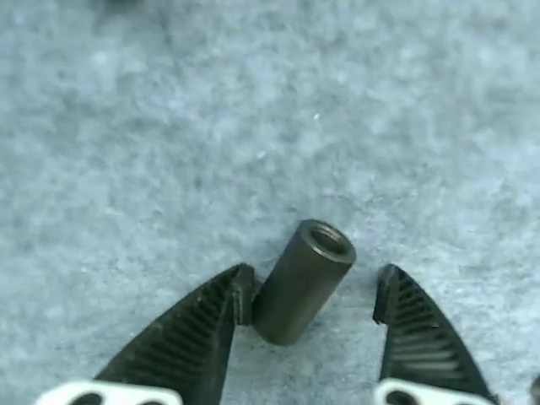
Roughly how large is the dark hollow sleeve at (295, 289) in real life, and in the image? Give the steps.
True size ≈ 3.8 cm
Endpoints: (263, 337), (336, 229)
Size in pixels = √((336 - 263)² + (337 - 229)²) = 130 px
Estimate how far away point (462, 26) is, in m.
0.08
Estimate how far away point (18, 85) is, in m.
0.08
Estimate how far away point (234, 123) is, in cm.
9.2
